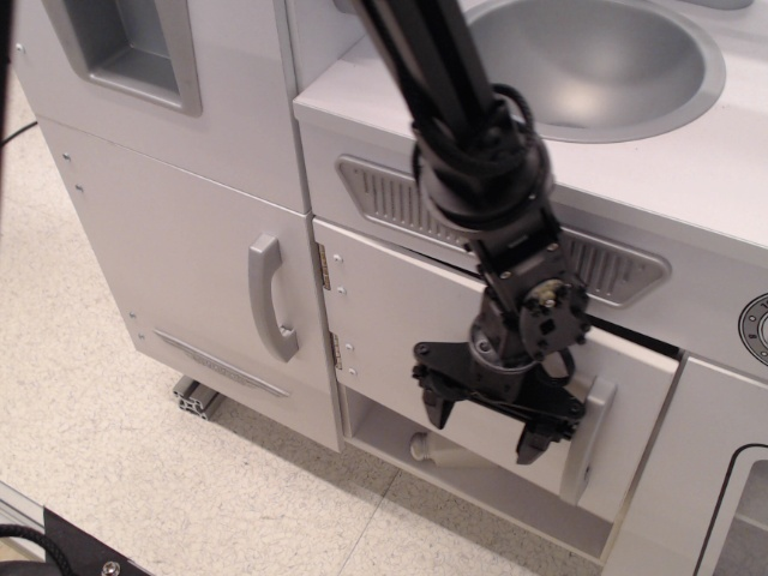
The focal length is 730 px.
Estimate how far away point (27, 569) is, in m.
0.257
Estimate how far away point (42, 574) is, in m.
0.255
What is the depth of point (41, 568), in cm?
25.7
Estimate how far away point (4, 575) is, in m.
0.255
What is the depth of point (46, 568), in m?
0.257
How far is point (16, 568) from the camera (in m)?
0.257
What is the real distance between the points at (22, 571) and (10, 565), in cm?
0.6
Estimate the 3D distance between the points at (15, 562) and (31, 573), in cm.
0.8
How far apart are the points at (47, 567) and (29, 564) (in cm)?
0.7
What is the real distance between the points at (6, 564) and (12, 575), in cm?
0.5
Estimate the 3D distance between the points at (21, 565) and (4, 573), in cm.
0.6
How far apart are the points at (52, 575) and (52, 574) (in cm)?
0.0
